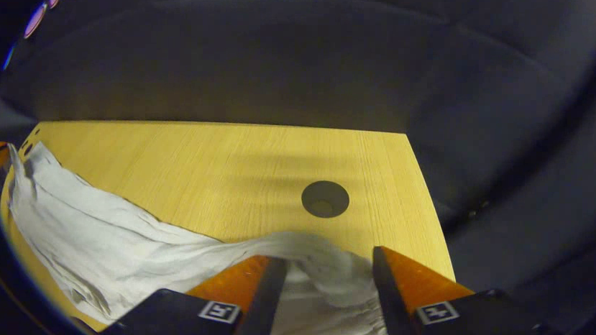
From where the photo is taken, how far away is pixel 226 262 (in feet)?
0.642

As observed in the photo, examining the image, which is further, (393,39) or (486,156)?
(486,156)

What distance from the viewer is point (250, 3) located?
19.4cm

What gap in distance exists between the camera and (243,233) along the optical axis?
24.1 cm

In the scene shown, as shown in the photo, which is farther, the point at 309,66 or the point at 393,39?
the point at 309,66

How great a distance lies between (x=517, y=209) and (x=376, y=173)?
0.292 metres

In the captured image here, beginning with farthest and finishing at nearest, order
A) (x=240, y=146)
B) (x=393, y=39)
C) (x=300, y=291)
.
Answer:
(x=240, y=146) > (x=393, y=39) > (x=300, y=291)

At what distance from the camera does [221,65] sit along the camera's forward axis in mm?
277

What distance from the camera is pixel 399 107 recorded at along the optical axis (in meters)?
0.330

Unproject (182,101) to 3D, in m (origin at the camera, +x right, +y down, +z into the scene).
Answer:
(-0.198, -0.120, 0.341)

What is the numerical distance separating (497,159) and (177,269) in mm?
503

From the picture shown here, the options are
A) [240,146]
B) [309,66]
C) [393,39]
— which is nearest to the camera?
[393,39]

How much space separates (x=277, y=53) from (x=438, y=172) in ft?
1.209

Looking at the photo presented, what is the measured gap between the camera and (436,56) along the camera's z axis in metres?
0.233

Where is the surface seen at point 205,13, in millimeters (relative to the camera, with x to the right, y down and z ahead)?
(-120, -202, 200)

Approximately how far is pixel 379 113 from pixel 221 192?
272 millimetres

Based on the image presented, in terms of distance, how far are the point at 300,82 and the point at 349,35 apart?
0.103 meters

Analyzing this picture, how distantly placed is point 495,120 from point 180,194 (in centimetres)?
49.8

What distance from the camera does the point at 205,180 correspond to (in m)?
0.293

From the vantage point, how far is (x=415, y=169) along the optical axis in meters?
0.315

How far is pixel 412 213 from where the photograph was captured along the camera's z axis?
0.259 m

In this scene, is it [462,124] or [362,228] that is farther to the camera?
[462,124]

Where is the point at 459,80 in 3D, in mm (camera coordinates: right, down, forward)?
(234, -143, 254)
